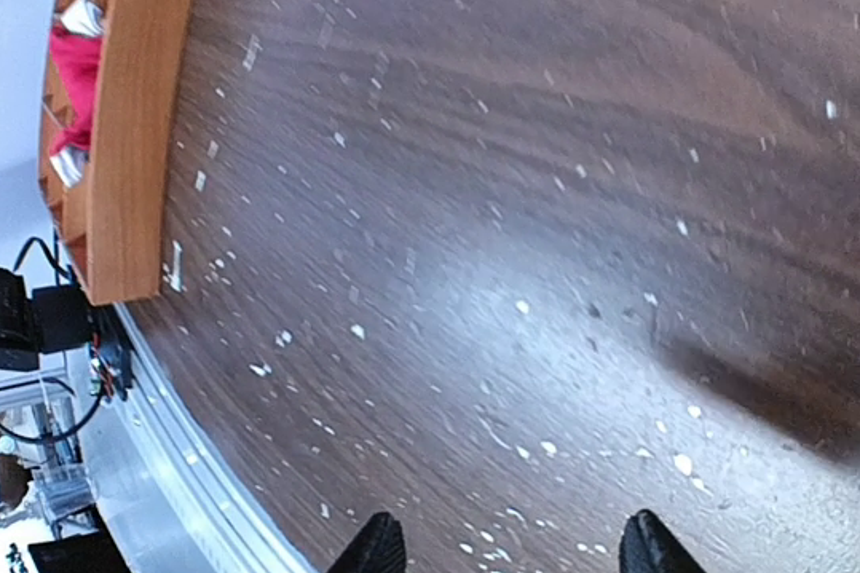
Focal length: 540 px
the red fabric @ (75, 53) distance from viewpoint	24.2cm
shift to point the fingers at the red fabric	left 26.0cm; up 10.0cm
